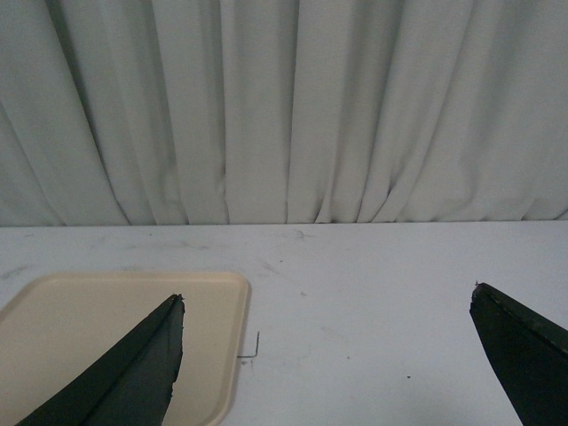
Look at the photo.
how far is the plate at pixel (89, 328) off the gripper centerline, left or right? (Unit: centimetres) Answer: Probably 24.7 cm to the left.
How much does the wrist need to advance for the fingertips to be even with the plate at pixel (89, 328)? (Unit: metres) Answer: 0.225 m or so.
